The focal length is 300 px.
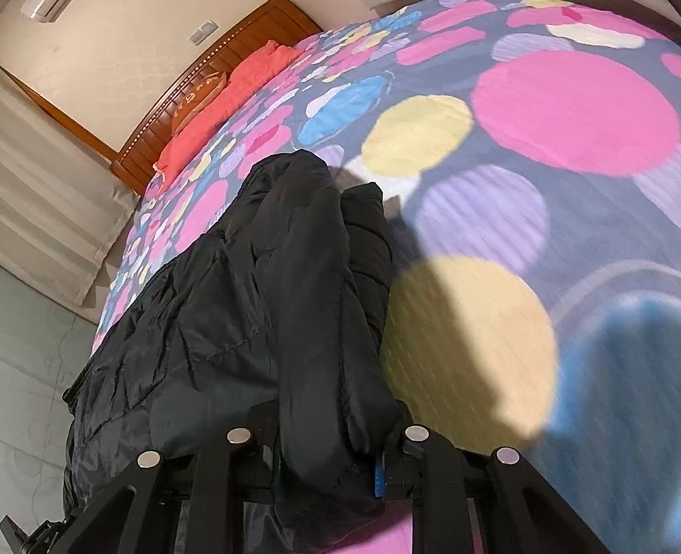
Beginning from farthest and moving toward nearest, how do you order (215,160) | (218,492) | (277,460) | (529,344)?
(215,160) → (529,344) → (277,460) → (218,492)

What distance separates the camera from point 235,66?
1315 mm

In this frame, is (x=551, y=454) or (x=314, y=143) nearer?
(x=551, y=454)

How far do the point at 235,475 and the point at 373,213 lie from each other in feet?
0.435

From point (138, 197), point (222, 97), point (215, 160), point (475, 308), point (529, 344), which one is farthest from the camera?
point (138, 197)

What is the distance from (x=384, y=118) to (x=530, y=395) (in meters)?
0.257

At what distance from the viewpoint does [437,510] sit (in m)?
0.046

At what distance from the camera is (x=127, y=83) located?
3.834 feet

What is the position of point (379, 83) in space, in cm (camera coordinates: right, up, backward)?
(5.0, 24.1, -31.7)

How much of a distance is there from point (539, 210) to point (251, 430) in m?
0.156

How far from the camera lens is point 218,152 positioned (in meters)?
0.724

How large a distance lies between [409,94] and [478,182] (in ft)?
0.516

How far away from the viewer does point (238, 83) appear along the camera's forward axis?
108.6cm

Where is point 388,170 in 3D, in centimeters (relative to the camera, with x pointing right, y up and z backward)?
(3.6, 8.0, -21.5)

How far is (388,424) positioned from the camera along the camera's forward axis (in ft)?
0.263

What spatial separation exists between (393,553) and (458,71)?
35.6 cm

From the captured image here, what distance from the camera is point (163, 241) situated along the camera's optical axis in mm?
617

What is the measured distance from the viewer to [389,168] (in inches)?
8.51

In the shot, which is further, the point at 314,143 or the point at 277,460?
the point at 314,143

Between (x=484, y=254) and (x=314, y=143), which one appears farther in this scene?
(x=314, y=143)

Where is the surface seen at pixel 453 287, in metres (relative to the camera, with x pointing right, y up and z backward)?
(0.054, -0.004, -0.139)

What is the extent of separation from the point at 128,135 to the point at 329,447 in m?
2.070

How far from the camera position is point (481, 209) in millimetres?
149
